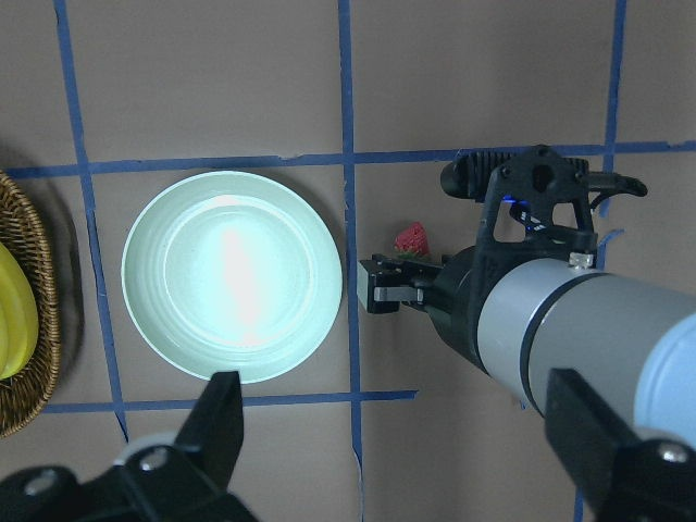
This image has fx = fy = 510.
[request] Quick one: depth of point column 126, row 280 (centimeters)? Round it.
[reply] 46 cm
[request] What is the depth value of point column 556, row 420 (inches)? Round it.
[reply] 5 in
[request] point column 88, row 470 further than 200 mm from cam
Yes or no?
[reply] yes
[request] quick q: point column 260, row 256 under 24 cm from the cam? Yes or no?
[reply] no
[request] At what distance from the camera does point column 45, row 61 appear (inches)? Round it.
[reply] 17 in
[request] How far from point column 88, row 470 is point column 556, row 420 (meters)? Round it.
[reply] 0.54 m
